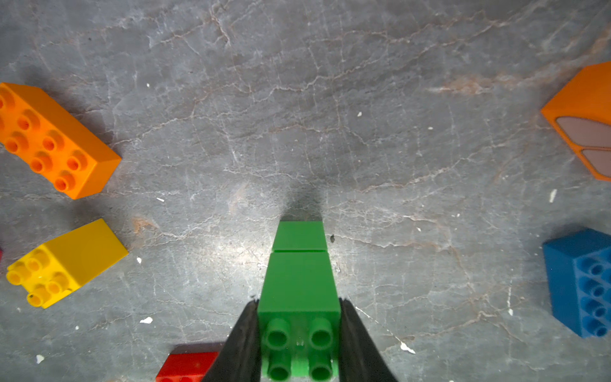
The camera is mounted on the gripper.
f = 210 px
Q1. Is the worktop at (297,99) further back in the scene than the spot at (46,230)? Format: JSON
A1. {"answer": false}

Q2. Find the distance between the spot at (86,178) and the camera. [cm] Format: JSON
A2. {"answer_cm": 13.3}

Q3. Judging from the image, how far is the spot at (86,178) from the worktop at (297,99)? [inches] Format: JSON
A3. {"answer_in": 5.5}

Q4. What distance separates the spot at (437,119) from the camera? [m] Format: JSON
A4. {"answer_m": 0.137}

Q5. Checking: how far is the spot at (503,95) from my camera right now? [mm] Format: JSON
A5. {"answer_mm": 132}

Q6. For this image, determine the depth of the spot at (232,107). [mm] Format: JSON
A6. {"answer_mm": 139}

